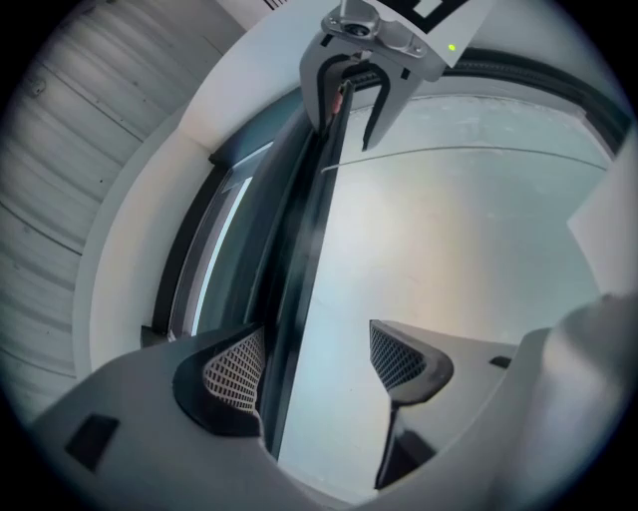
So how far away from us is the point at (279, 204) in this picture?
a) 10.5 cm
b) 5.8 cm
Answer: a
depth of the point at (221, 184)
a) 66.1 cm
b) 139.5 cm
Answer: a
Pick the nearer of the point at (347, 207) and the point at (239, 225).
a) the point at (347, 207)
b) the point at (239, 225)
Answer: b
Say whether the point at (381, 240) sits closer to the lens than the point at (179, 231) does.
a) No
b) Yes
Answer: b
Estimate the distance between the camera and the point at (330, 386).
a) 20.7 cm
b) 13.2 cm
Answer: b
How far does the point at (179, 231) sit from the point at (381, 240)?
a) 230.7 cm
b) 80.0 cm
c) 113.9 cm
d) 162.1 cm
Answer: b
